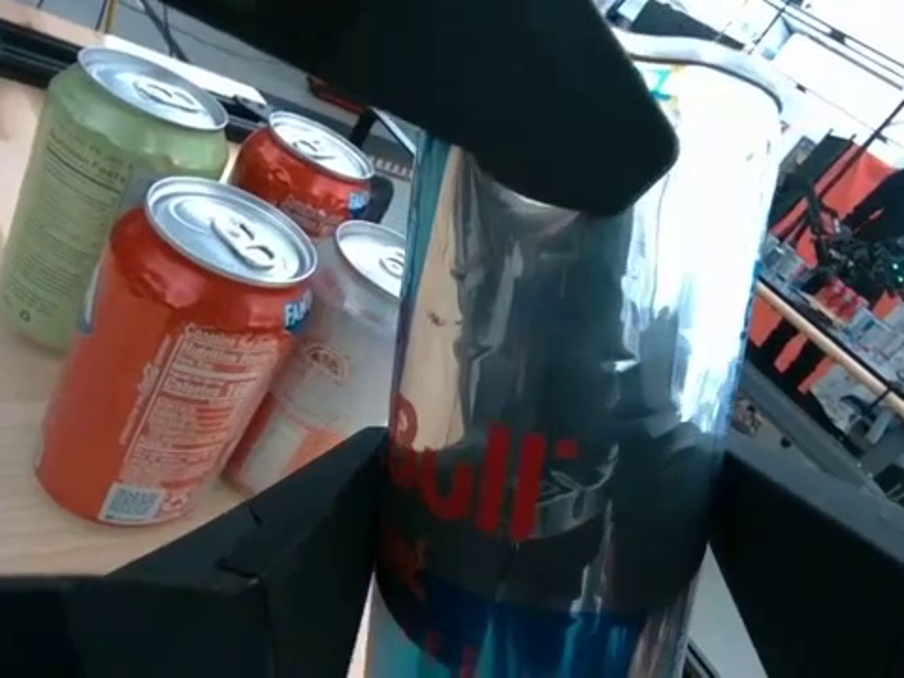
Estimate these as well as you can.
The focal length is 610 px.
(1) Length of the red can near [196, 298] (longest side), in inches? A rough figure will do. Number only.
Solution: 5
(2) Quick one: depth of the red can near [196, 298], in inches? A rough figure will do. Number only.
Solution: 7
(3) Tell me how far into the scene the pale green can near [129, 132] sits, measured from the camera. I need it in inches. A rough figure will do. Number only.
Solution: 9
